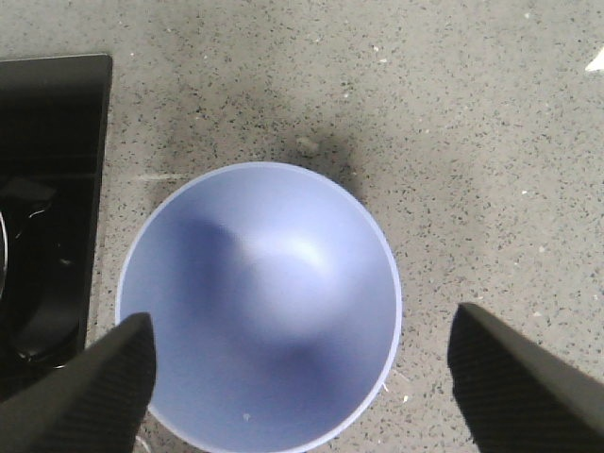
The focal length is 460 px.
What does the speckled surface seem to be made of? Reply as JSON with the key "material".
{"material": "stone"}
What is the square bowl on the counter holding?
The bowl is round, and it's empty.
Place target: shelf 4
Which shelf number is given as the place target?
4
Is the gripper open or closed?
Open
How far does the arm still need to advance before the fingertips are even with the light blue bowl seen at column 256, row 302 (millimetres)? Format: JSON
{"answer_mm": 165}
